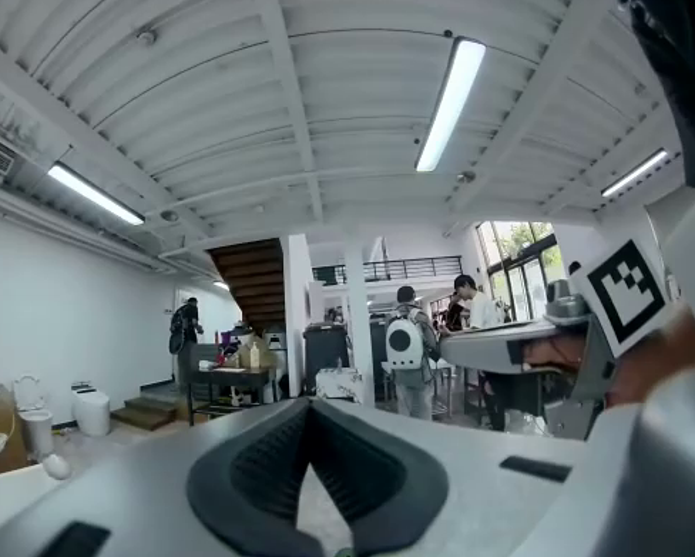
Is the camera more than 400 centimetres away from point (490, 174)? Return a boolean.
False
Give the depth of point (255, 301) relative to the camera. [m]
4.113 metres
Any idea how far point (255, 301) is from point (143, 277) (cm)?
224.5 centimetres
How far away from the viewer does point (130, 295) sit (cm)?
249.5 centimetres
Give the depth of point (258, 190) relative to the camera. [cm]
231.4 centimetres
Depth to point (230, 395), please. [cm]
238.5 centimetres
